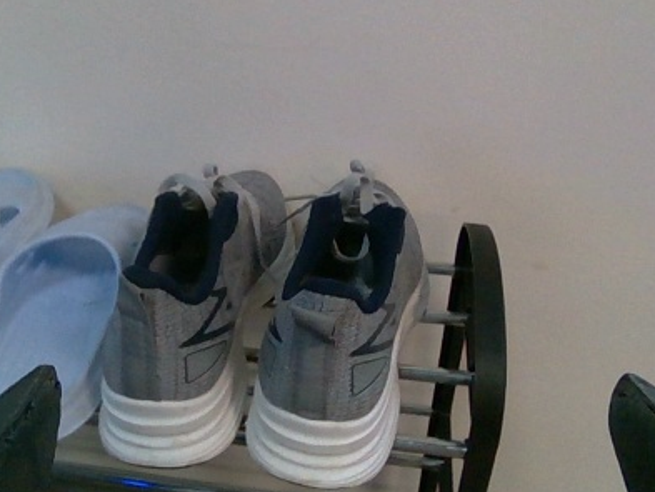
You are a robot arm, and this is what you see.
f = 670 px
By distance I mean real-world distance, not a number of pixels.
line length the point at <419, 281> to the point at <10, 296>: 28cm
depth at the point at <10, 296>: 45cm
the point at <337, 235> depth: 40cm
